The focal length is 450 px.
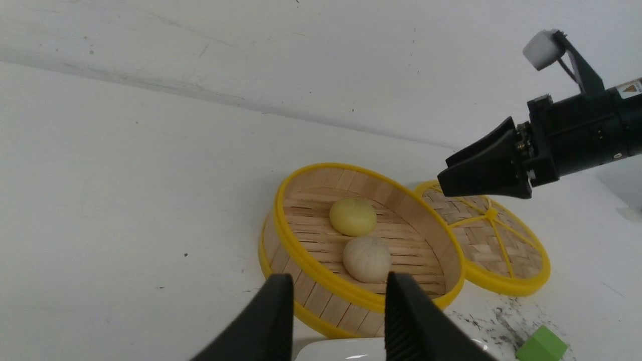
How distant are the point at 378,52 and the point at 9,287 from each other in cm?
61.9

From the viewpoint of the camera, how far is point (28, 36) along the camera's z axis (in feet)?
1.98

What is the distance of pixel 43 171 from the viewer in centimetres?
45.0

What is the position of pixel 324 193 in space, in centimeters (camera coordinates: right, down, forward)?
(0.2, 0.9, 54.8)

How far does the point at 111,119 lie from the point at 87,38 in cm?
15.7

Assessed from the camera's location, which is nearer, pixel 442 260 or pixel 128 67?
pixel 442 260

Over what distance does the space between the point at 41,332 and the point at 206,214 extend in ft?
0.63

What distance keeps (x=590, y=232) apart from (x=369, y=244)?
21.90 inches

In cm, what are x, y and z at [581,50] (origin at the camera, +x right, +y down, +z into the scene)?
(49.0, -25.9, 86.6)

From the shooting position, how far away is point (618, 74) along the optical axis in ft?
3.06

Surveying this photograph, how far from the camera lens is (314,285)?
1.334ft

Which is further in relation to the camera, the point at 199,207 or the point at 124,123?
the point at 124,123

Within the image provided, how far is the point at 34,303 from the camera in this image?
0.34m

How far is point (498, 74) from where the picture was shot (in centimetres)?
86.2

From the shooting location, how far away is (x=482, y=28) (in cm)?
79.3

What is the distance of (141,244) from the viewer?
1.394ft

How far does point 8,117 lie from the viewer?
490 millimetres

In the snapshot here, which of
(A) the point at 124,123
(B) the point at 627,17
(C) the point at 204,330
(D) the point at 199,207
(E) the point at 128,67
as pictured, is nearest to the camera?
(C) the point at 204,330

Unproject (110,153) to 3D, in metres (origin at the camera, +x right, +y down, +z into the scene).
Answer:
(-0.237, -0.037, 0.507)

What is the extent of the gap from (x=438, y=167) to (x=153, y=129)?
1.547 feet

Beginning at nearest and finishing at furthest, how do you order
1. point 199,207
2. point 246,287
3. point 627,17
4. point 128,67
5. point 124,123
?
1. point 246,287
2. point 199,207
3. point 124,123
4. point 128,67
5. point 627,17

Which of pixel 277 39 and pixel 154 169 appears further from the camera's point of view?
pixel 277 39

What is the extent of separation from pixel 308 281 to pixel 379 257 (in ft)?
0.30
